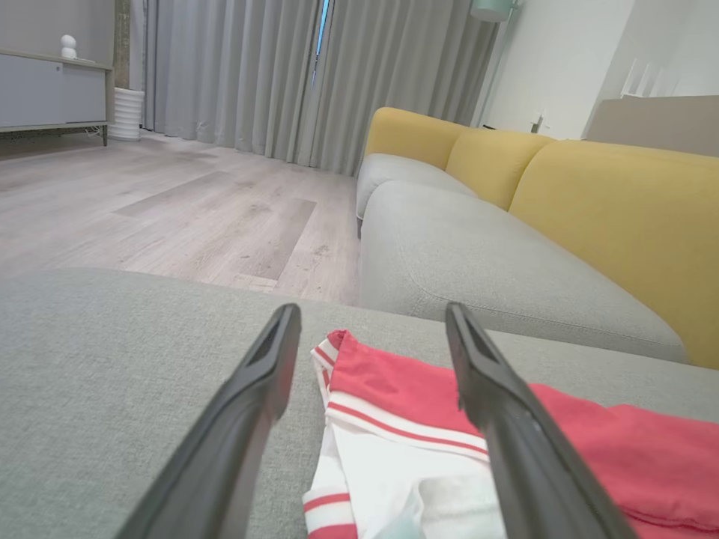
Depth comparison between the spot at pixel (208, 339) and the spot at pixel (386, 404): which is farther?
The spot at pixel (208, 339).
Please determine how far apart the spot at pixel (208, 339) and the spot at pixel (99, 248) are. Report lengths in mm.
~1124 millimetres.
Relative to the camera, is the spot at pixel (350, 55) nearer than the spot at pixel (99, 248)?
No.
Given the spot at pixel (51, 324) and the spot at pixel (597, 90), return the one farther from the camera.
The spot at pixel (597, 90).
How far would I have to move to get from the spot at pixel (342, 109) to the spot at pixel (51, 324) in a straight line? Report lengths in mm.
~3479 millimetres.
